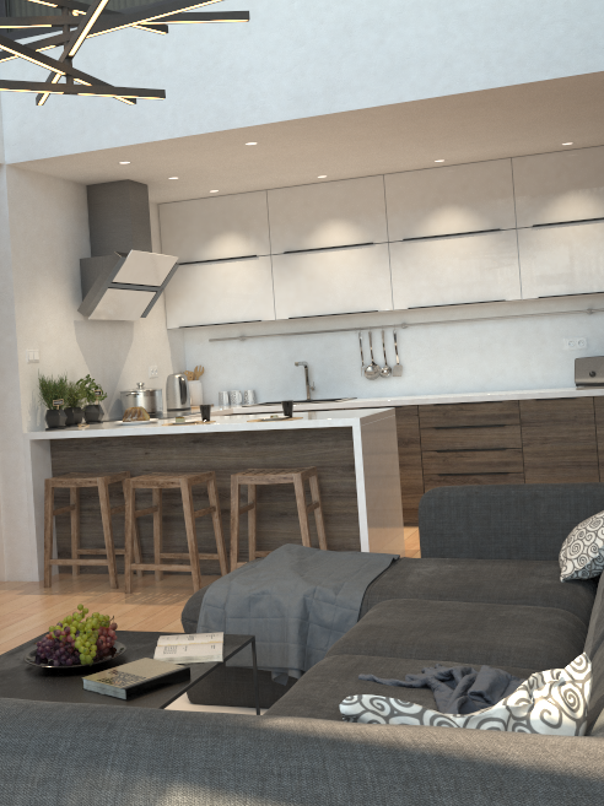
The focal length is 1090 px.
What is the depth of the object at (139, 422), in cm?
638.0
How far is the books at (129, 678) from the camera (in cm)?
287.8
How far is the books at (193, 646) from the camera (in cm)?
317.4
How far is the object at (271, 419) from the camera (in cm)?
583.6
